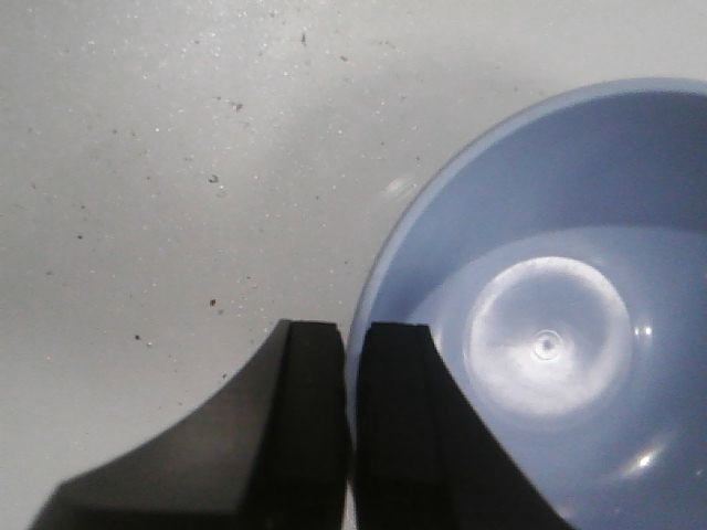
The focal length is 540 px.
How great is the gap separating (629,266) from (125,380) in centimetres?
15.2

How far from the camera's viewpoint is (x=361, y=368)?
4.01 inches

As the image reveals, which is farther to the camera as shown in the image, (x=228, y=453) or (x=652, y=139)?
(x=652, y=139)

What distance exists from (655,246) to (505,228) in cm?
4.4

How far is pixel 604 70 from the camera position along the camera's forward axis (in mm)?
173

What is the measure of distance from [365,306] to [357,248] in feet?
0.194

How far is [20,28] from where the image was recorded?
15.8cm

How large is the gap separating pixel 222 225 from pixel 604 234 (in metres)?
0.112

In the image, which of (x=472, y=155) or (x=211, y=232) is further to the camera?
(x=211, y=232)

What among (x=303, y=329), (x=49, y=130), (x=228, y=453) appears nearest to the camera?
(x=228, y=453)

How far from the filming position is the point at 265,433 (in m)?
0.076

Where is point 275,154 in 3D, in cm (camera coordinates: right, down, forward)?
(-2.4, -2.6, 16.5)

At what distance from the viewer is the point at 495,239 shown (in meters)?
0.153

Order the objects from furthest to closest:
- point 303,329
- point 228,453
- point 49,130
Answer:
point 49,130 > point 303,329 > point 228,453

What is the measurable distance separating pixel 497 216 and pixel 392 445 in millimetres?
84

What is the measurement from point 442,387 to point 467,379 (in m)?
0.072

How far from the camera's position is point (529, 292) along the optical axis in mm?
163

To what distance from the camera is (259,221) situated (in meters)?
0.164

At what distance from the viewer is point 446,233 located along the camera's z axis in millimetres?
139

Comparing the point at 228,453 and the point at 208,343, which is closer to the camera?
the point at 228,453

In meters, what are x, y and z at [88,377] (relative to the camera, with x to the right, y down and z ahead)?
(-0.078, 0.040, 0.161)

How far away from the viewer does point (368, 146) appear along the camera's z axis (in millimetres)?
167

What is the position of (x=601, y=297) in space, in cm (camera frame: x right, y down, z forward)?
(7.4, 1.7, 16.3)
